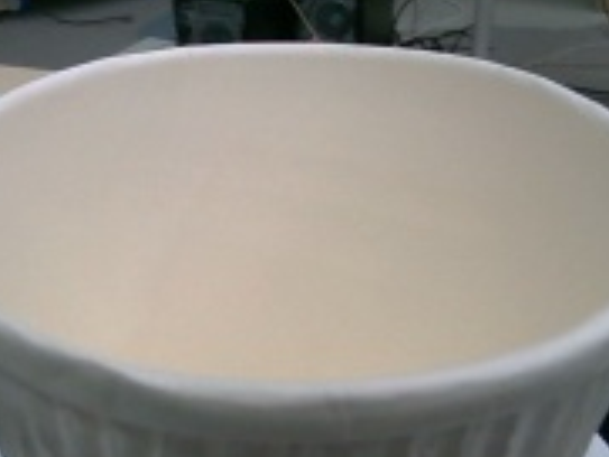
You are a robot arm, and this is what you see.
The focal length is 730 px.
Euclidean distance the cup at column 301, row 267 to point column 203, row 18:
149 cm.
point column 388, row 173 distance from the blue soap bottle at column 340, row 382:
Not in frame.
